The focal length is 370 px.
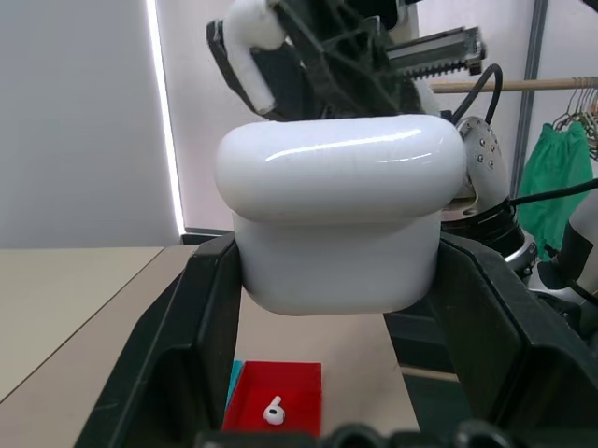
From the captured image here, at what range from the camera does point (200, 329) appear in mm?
63

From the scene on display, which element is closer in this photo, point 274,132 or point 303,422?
point 274,132

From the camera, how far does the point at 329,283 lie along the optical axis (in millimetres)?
90

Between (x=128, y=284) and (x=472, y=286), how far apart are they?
604 millimetres

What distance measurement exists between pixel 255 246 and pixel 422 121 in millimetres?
46

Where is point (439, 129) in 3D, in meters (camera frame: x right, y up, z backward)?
(0.028, 0.020, -0.074)

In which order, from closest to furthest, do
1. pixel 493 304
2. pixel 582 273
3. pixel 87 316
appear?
pixel 493 304 → pixel 582 273 → pixel 87 316

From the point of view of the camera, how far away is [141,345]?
6.2cm

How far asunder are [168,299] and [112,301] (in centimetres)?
53.2

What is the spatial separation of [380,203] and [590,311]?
327mm

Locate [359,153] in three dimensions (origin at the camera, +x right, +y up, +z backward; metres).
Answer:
(0.011, 0.014, -0.072)

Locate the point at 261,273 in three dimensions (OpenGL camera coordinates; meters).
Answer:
(-0.010, -0.012, -0.091)

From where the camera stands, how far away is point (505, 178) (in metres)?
0.274

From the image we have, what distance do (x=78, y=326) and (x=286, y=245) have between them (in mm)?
490

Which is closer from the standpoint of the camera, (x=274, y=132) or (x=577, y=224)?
(x=274, y=132)

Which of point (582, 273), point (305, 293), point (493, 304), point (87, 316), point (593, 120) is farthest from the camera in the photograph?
point (593, 120)

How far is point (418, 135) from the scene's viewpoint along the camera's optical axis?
7.2 centimetres

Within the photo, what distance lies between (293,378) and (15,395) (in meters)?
0.274

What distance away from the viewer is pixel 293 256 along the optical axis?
0.287ft

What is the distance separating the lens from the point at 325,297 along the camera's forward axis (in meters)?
0.092

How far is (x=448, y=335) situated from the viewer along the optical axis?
8.2 cm

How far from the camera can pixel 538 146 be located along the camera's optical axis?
0.909 metres

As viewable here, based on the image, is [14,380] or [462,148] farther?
[14,380]
